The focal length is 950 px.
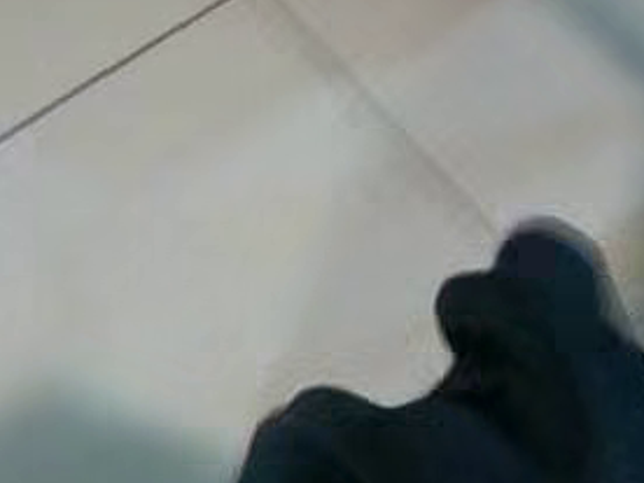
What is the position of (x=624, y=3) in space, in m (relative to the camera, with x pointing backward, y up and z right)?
(-0.933, 0.239, 0.301)

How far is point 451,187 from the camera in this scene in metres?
0.839

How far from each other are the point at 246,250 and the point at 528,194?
0.831ft

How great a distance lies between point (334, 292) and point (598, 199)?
0.853 ft

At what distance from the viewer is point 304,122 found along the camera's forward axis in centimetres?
84.9

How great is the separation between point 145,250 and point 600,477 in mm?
736

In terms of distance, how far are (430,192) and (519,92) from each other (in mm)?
139

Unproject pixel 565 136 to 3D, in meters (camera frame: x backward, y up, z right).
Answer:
(-0.870, 0.098, 0.226)

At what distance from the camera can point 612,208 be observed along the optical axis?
2.782 feet

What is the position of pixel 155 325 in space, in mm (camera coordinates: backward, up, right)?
(-769, -66, -127)

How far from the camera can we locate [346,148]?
84.3cm

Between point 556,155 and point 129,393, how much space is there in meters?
0.423

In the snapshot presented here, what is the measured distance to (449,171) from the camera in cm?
84.5

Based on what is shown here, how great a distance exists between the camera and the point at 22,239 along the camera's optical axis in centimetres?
79.0

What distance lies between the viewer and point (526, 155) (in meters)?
0.858

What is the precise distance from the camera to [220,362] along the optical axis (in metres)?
0.760

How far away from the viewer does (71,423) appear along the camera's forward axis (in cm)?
73.6
